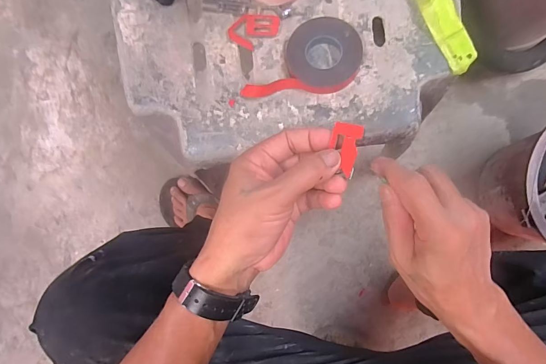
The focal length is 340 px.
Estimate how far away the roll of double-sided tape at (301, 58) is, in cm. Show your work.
Edge pixels: (244, 87), (353, 80)
Real size ≈ 12.4 cm
Apparent size = √((353 − 244)² + (87 − 80)²) = 109 px
Distance from the camera = focal length × real size / apparent size = 340 × 12.4 / 109 = 38.7 cm
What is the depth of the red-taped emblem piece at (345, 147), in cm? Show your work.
Edge pixels: (360, 125), (345, 178)
Real size ≈ 4.3 cm
Apparent size = √((360 − 345)² + (178 − 125)²) = 55 px
Distance from the camera = focal length × real size / apparent size = 340 × 4.3 / 55 = 26.6 cm
